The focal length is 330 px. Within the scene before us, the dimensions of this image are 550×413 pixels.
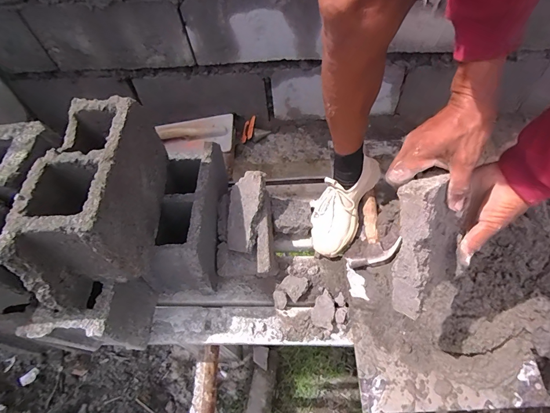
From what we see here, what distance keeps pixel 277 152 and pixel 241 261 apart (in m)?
0.495

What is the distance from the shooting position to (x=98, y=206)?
1.516ft

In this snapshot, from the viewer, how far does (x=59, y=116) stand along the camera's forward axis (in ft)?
3.691

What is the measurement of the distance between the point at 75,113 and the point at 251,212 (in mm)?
370

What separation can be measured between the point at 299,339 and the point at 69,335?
43.1cm

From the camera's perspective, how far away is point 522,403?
60.8 centimetres

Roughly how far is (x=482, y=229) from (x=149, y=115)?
102.7 centimetres

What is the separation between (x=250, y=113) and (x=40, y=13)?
0.625 metres

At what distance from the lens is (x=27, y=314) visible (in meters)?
0.596

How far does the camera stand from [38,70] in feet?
3.509

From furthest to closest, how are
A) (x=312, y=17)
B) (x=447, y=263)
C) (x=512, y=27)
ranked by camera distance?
(x=312, y=17) → (x=447, y=263) → (x=512, y=27)

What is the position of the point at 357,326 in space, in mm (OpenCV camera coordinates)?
(179, 257, 699)

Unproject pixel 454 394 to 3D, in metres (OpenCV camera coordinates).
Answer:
(0.352, 0.368, 0.625)

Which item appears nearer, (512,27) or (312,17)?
(512,27)

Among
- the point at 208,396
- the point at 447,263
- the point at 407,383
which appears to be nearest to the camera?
the point at 447,263

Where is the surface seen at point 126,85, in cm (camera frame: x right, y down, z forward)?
(-48.3, -39.4, 110.2)

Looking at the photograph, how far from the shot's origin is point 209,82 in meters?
1.046

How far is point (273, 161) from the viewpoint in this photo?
3.702 ft

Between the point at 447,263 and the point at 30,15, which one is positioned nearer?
the point at 447,263

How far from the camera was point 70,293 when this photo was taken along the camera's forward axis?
549mm

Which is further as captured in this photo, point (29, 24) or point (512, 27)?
point (29, 24)

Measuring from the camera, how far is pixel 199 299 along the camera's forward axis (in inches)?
31.36

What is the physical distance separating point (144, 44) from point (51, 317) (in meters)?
0.752
